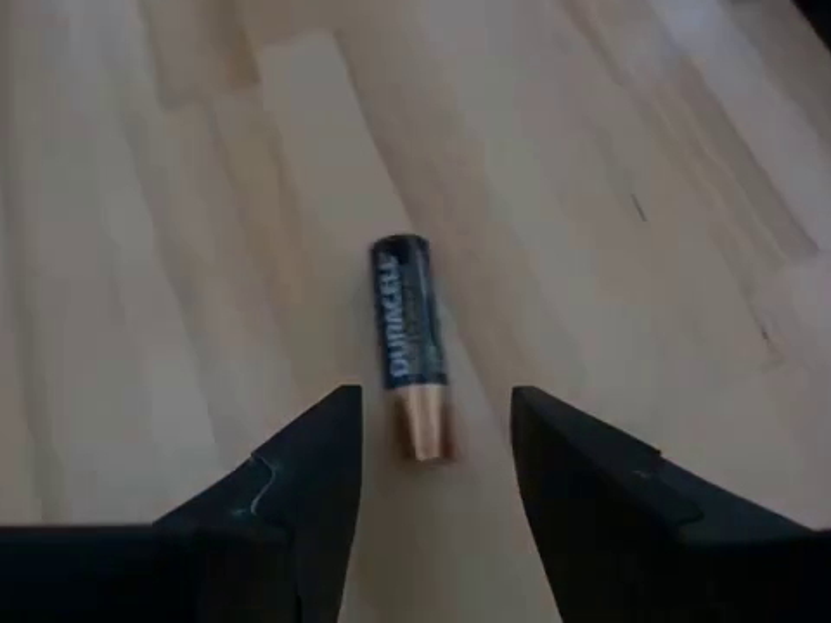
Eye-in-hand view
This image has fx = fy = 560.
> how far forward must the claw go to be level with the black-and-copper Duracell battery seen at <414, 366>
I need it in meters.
0.006 m
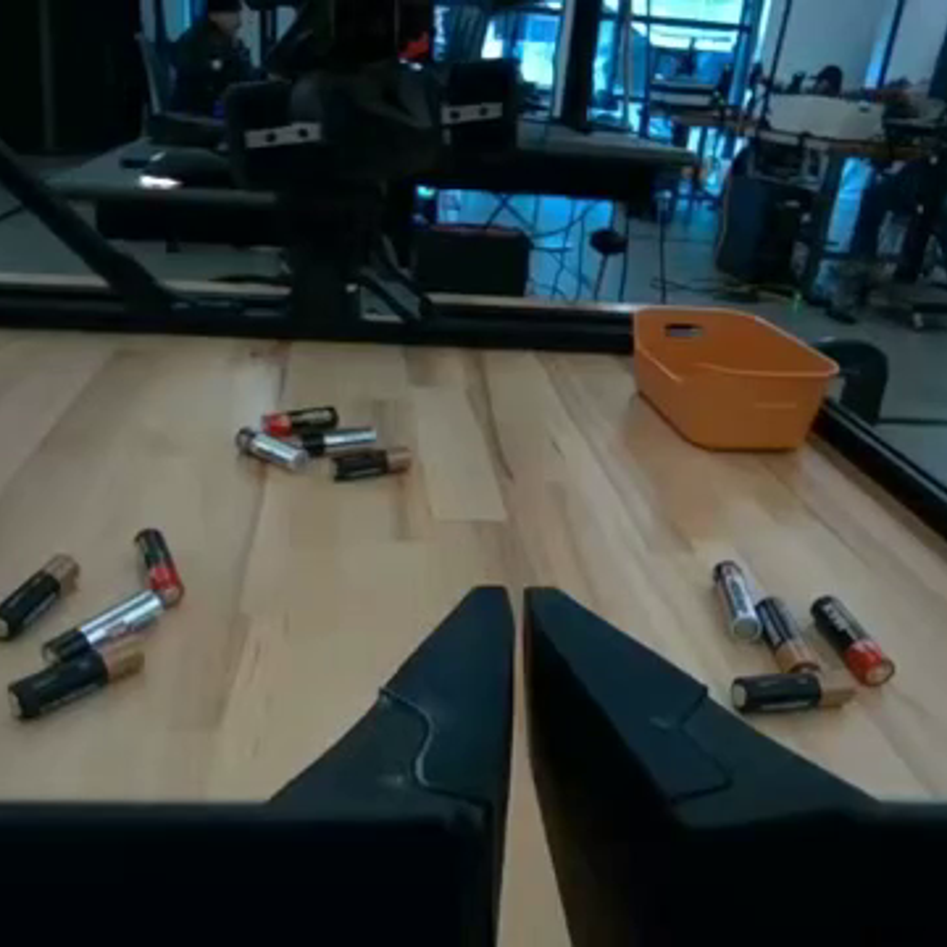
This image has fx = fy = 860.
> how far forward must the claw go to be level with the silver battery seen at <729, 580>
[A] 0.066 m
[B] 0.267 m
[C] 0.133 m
B
